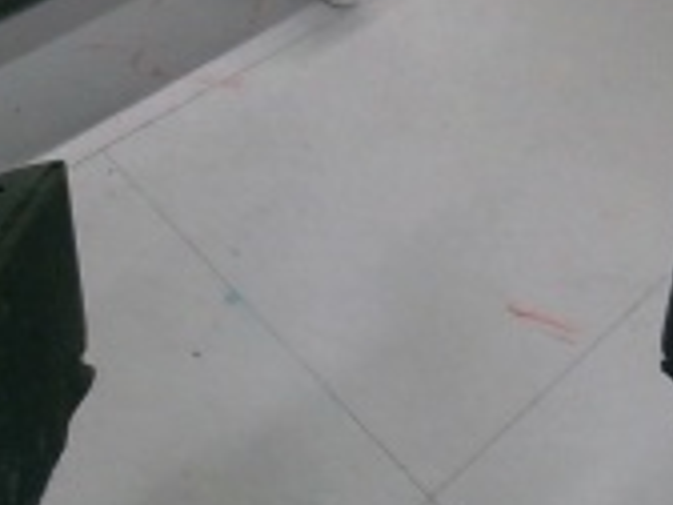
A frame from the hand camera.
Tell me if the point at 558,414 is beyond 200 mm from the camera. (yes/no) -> No
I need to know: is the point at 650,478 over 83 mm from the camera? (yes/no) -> Yes
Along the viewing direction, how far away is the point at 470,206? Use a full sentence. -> The distance between the camera and the point at 470,206 comes out to 178 mm.
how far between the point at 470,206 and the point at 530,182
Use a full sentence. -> The segment joining the point at 470,206 and the point at 530,182 has a length of 15 mm.
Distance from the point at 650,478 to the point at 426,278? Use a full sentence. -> The point at 650,478 lies at a distance from the point at 426,278 of about 54 mm.
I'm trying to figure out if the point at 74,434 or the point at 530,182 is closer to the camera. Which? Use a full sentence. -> When the point at 74,434 and the point at 530,182 are compared by distance to the camera, the closer is the point at 74,434.
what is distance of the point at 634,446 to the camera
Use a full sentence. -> In this image, the depth of the point at 634,446 is roughly 152 mm.
